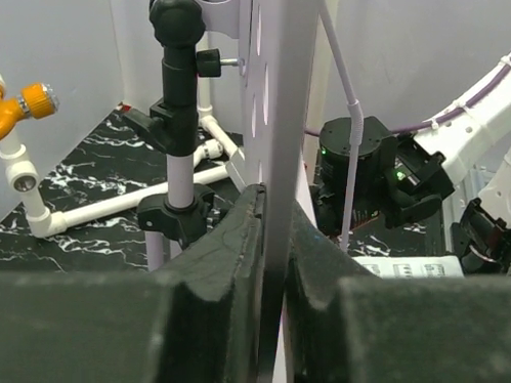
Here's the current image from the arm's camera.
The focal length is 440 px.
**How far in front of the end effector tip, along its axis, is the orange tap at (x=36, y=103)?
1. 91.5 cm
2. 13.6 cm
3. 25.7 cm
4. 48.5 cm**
3.

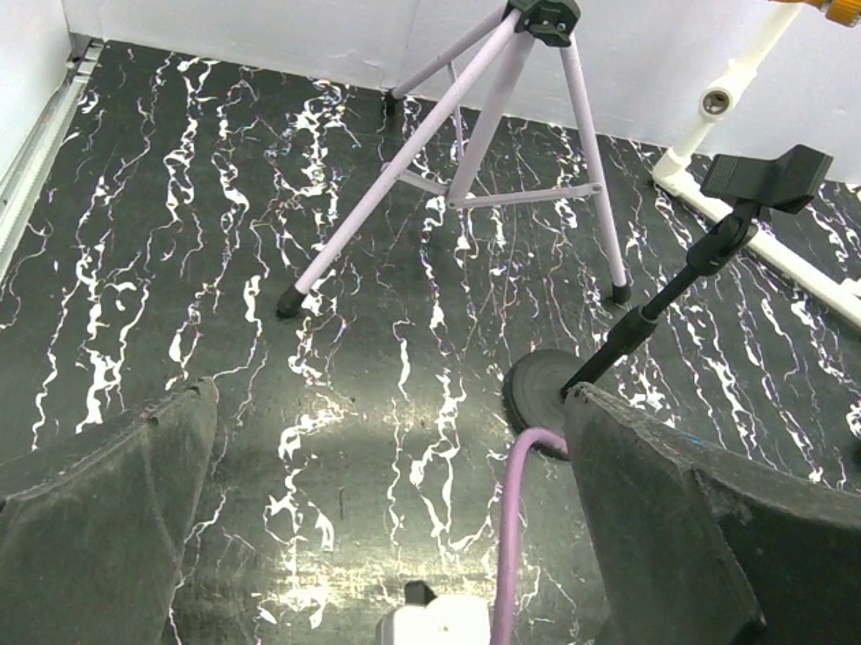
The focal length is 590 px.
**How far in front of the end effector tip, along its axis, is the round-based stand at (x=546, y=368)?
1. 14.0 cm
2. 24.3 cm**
2.

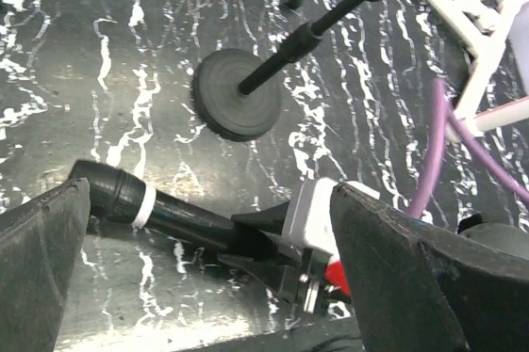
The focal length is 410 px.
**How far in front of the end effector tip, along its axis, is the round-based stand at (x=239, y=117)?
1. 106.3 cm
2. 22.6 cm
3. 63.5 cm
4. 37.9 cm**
2.

